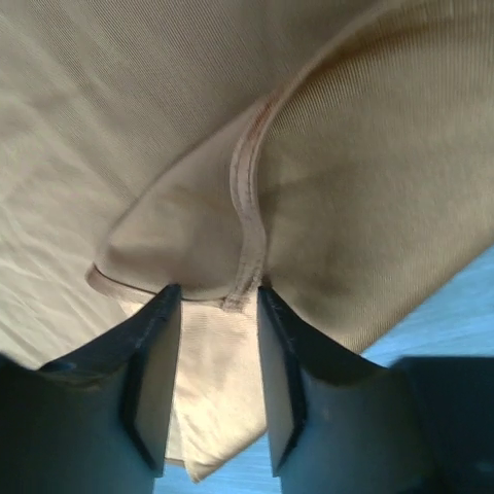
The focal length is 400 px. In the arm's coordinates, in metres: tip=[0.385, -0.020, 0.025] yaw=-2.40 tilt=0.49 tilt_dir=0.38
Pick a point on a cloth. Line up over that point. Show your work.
Cloth: pixel (333, 151)
Spot straight below the gripper: (227, 281)
Gap right in the picture ≈ 0.029 m
Gap up in the picture ≈ 0.060 m
Picture right, in the arm's axes = (cos(yaw), sin(yaw)) = (cos(-2.40), sin(-2.40)) = (-0.737, -0.675)
Picture up, in the arm's axes = (-sin(yaw), cos(yaw)) = (0.675, -0.737)
Move = gap right × picture right + gap up × picture up = 0.029 × (-0.737, -0.675) + 0.060 × (0.675, -0.737) = (0.019, -0.064) m
New position = tip + move = (0.385, -0.020) + (0.019, -0.064) = (0.404, -0.084) m
Length of the move = √(0.019² + (-0.064)²) = 0.067 m
Lined up before moving (within 0.02 m)? 0.067 ≥ 0.02, so no
